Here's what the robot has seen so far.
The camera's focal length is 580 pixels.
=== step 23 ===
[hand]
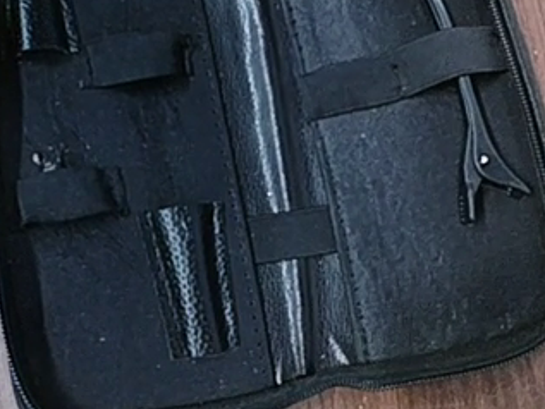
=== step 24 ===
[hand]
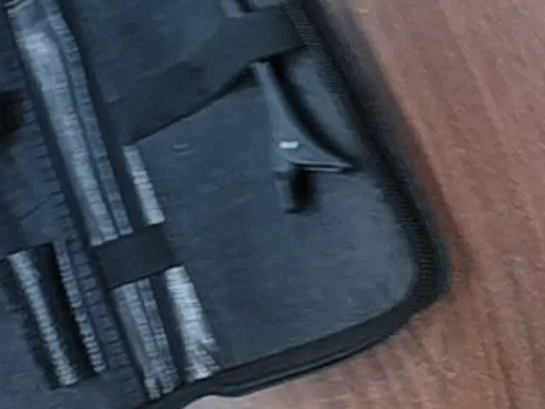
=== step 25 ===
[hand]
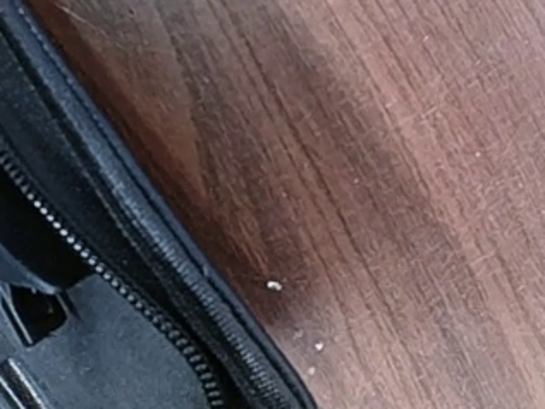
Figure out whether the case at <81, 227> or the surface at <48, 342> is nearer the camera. The case at <81, 227>.
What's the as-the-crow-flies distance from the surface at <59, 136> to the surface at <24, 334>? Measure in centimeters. 8 centimeters.
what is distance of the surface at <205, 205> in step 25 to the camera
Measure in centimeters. 15 centimeters.
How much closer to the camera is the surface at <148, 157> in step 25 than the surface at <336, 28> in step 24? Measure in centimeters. 7 centimeters.
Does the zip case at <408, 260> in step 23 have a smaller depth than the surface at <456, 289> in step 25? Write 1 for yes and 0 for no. 0
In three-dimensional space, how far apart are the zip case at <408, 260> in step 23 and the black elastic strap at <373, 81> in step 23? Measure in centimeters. 7 centimeters.
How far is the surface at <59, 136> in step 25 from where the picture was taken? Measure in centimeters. 10 centimeters.
